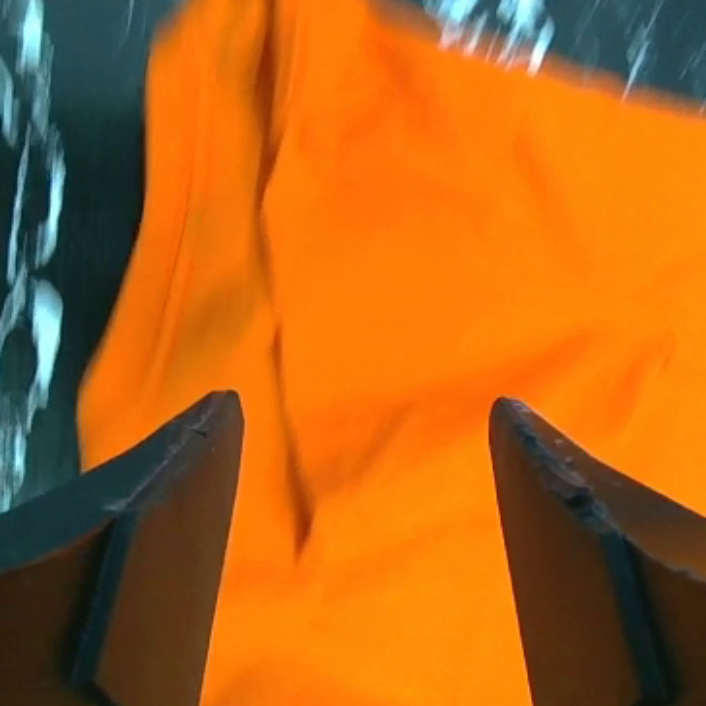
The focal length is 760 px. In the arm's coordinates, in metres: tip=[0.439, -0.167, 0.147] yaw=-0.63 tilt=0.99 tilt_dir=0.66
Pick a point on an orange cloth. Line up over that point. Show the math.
Orange cloth: at (400, 229)
Where the gripper would land: (224, 398)
Gap right in the picture ≈ 0.064 m
Gap up in the picture ≈ 0.064 m
Picture right, in the arm's axes = (cos(yaw), sin(yaw)) = (cos(-0.63), sin(-0.63)) = (0.808, -0.589)
Picture up, in the arm's axes = (-sin(yaw), cos(yaw)) = (0.589, 0.808)
Move = gap right × picture right + gap up × picture up = 0.064 × (0.808, -0.589) + 0.064 × (0.589, 0.808) = (0.089, 0.014) m
New position = tip + move = (0.439, -0.167) + (0.089, 0.014) = (0.528, -0.153) m
Length of the move = √(0.089² + 0.014²) = 0.090 m
Lined up before the move (within 0.02 m)? 0.090 ≥ 0.02, so no
